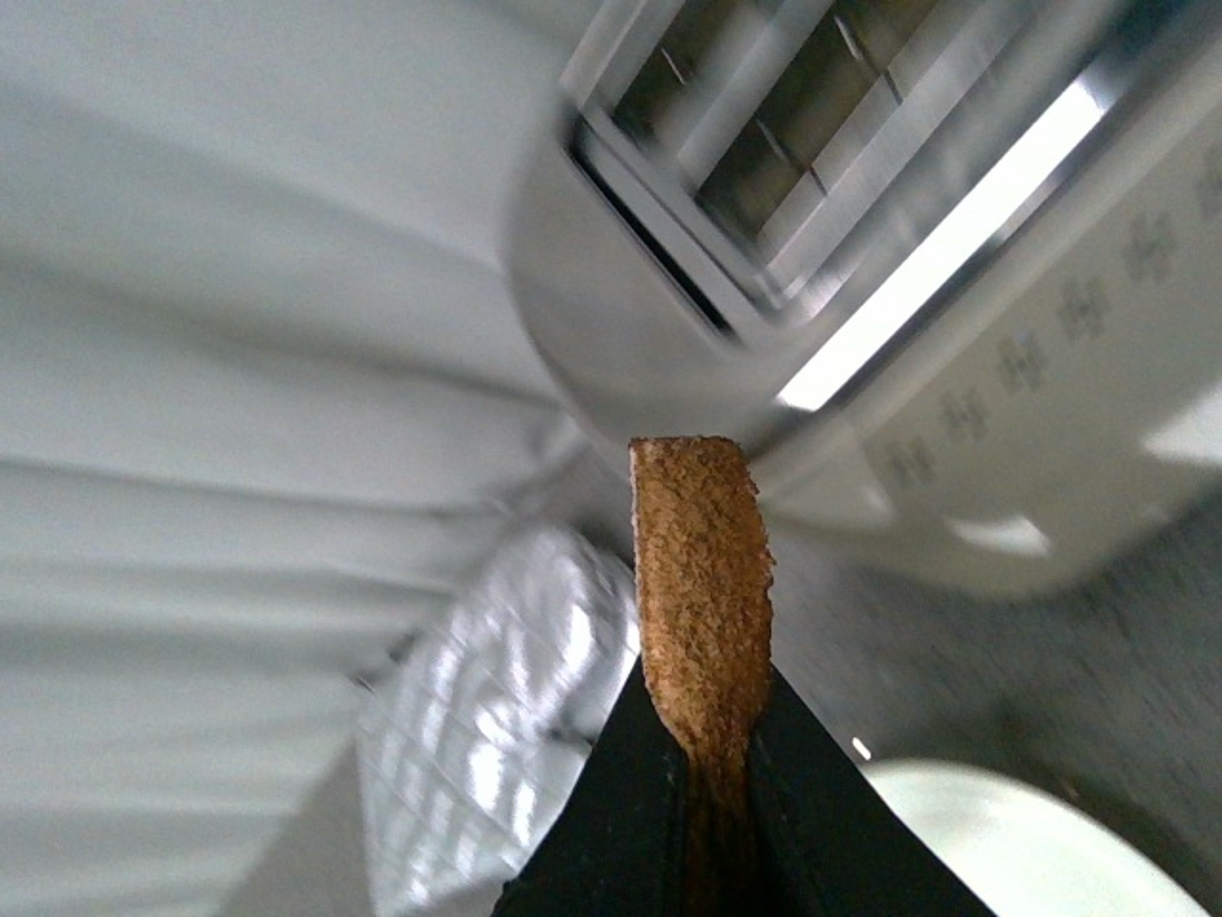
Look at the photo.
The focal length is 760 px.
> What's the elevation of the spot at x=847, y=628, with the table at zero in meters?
0.000
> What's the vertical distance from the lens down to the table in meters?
0.286
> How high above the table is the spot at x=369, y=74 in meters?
0.201
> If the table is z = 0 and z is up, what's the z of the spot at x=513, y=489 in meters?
0.025
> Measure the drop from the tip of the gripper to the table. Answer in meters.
0.210
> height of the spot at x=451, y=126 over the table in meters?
0.164
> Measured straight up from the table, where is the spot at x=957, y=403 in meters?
0.155
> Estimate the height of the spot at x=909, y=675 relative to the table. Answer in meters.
0.000
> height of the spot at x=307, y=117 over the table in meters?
0.214
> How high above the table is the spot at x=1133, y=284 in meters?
0.143
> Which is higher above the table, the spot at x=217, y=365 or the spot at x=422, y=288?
spot at x=217, y=365
